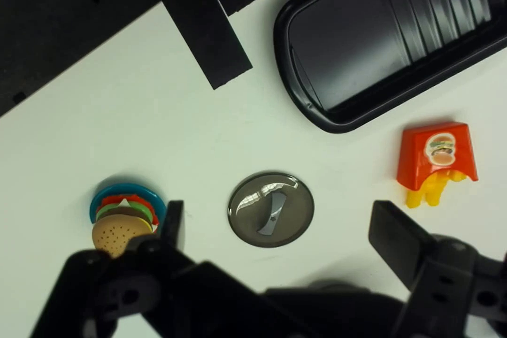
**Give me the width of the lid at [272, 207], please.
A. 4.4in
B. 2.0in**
A. 4.4in

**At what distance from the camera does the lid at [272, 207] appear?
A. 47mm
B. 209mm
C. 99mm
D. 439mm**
D. 439mm

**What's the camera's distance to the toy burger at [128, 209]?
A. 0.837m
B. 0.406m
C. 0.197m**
B. 0.406m

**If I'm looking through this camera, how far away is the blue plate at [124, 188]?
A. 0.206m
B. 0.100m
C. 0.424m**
C. 0.424m

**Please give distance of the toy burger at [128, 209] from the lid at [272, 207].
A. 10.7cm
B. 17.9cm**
B. 17.9cm

